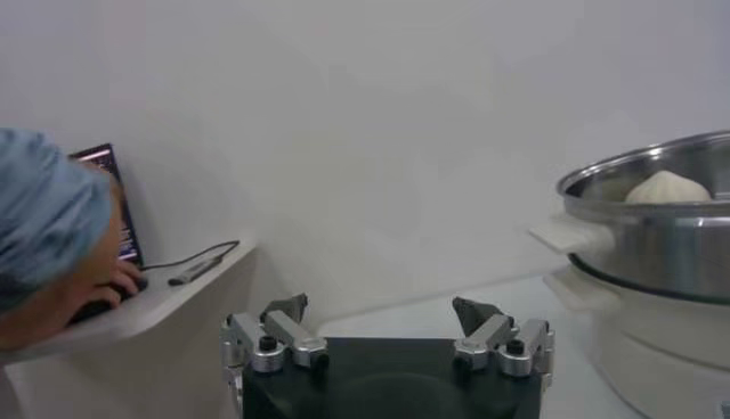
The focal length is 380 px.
sensor-to-point at (540, 204) distance (millimetres) = 679
foreground pick, the point at (18, 83) vs the point at (711, 181) = point at (711, 181)
the point at (529, 243) distance from lens (millimetres) = 693
depth to the point at (153, 84) (millimetres) = 717
3D distance between the point at (711, 181) and the point at (18, 83) (millimetres) = 1156
depth of the point at (210, 314) (millimetres) = 798
